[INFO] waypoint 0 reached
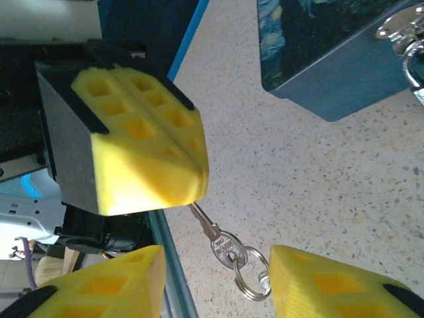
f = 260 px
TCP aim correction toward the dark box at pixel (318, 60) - right 61 mm and up 58 mm
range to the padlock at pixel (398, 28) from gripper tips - 143 mm
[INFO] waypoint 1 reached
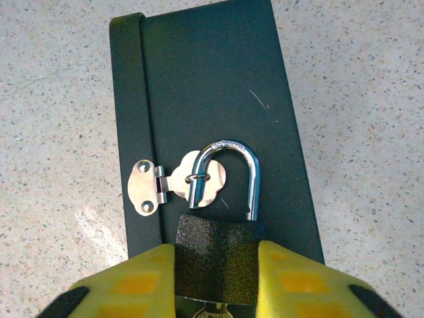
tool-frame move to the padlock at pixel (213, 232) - left 1 mm, up 10 mm and forward 3 mm
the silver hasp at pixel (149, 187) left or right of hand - left
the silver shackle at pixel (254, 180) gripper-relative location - right 15 mm, up 19 mm and forward 23 mm
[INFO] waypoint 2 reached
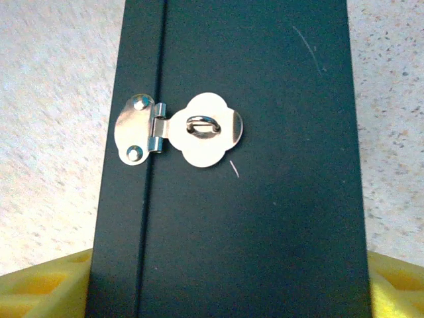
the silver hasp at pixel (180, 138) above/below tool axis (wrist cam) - up 43 mm
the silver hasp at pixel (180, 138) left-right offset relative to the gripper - left 12 mm
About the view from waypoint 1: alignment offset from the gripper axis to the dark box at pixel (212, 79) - left 2 mm and up 53 mm
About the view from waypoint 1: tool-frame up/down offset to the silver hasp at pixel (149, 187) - up 13 mm
